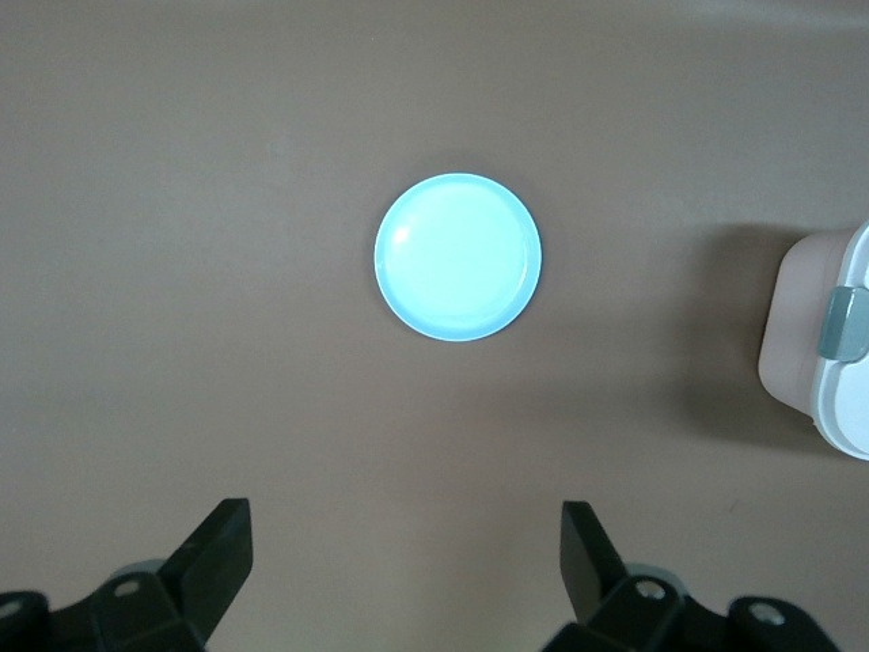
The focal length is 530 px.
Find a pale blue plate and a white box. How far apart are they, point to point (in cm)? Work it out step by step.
Pale blue plate: pixel (459, 256), depth ≈ 59.8 cm
White box: pixel (831, 408), depth ≈ 47.2 cm
Difference across the image ≈ 36.6 cm
Depth difference = 59.8 - 47.2 = 12.6 cm
Straight-line distance = √(difference across the image² + depth difference²) = √(36.6² + 12.6²) = 38.7 cm
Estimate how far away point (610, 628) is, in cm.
9.3
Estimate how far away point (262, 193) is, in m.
0.595
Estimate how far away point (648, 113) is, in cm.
58.3
